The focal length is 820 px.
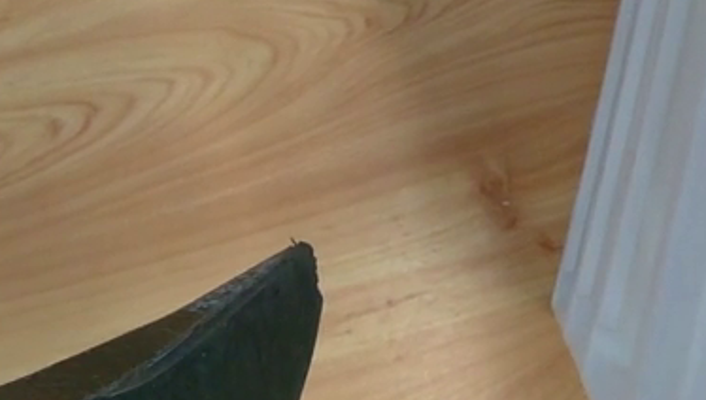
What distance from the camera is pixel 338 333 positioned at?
1.267 ft

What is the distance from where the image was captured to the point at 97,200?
1.322 feet

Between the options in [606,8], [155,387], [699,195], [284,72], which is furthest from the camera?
[284,72]

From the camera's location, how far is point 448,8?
0.37m

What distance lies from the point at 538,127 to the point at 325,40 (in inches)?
4.13

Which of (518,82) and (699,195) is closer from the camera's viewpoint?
(699,195)

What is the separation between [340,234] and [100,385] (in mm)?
293

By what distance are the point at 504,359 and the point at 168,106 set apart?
19.1cm

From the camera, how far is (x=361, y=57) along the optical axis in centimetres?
38.0

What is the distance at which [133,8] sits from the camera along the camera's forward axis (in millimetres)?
397

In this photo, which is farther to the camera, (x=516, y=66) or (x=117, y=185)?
(x=117, y=185)

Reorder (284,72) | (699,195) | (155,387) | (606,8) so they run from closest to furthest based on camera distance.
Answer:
1. (155,387)
2. (699,195)
3. (606,8)
4. (284,72)

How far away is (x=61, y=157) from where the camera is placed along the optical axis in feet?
1.33

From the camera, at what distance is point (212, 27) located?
39.1 cm

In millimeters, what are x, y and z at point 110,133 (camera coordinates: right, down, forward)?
(-105, -31, 401)

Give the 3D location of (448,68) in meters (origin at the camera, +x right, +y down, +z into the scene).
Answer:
(0.044, -0.060, 0.373)

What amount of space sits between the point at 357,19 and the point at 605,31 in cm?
11.4

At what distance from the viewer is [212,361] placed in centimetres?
10.9

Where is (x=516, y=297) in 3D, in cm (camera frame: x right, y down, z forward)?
(7.5, 4.5, 37.2)

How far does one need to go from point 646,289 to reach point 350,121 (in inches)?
9.26

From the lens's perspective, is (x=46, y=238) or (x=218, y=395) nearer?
(x=218, y=395)

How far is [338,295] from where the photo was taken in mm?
386

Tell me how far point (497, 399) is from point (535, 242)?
74mm
